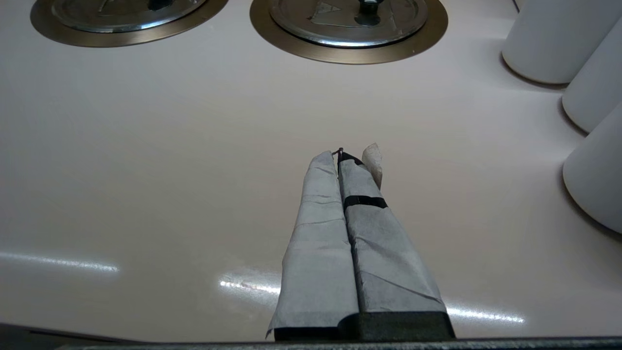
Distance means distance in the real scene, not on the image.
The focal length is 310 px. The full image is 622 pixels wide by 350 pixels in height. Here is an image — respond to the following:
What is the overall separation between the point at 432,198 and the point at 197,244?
0.728 ft

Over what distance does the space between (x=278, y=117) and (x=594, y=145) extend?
0.994ft

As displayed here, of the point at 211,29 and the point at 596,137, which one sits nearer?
the point at 596,137

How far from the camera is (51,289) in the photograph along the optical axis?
25.2cm

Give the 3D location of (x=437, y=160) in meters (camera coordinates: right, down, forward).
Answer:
(0.130, -0.016, 0.330)

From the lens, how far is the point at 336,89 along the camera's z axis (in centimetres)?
39.1

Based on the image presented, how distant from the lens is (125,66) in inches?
16.48

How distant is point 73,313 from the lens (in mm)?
240

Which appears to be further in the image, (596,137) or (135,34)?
(135,34)

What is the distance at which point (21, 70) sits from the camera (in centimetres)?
41.4

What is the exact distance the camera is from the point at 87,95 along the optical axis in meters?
0.386

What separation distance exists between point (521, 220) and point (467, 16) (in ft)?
1.185

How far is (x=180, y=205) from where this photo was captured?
0.973 ft

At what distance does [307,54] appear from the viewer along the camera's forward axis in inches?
17.10

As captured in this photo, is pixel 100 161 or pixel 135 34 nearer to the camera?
pixel 100 161

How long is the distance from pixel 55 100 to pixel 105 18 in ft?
0.588

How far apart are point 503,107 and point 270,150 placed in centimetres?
28.2

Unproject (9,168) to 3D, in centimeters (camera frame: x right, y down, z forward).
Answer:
(-31.6, -0.7, 32.1)

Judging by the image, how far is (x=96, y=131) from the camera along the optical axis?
1.153ft

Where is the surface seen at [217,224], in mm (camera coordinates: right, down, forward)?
(-88, 44, 285)

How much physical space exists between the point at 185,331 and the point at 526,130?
15.47 inches
